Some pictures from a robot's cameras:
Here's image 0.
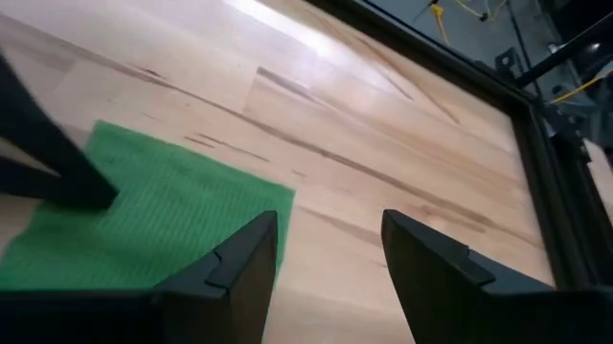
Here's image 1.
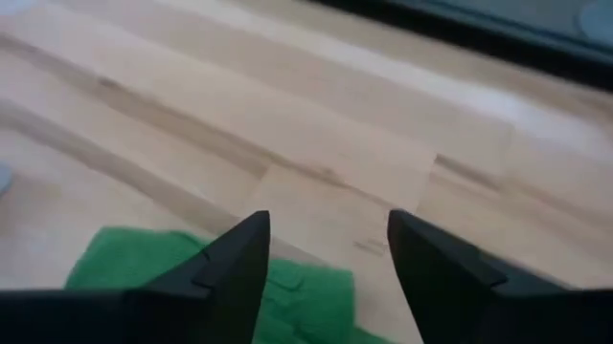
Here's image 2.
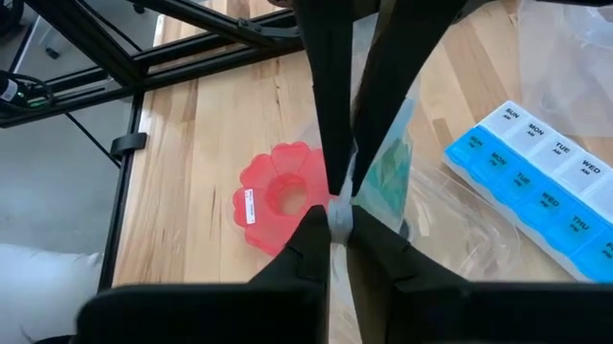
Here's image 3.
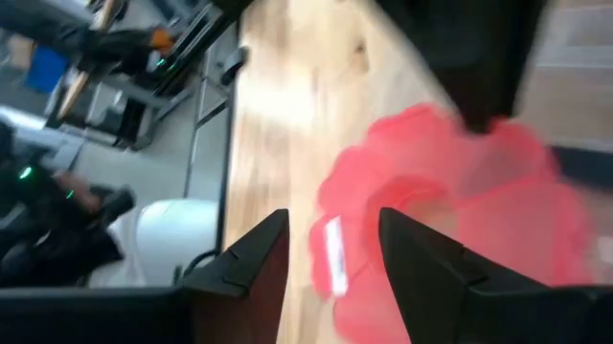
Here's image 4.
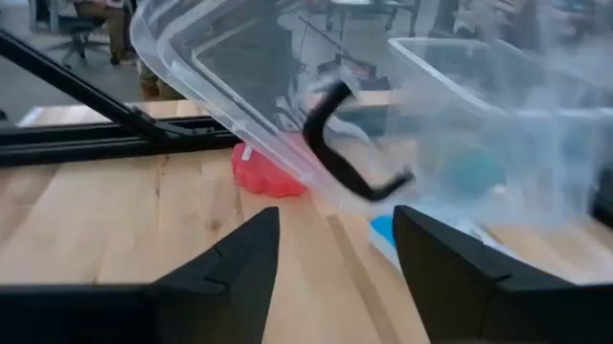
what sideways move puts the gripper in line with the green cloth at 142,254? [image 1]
left 2.9 inches

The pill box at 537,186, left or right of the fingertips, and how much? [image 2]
right 7.7 inches

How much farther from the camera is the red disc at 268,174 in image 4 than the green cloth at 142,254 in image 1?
10.0 inches

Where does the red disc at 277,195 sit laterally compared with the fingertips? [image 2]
left 1.5 inches

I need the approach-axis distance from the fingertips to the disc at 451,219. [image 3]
1.8 inches

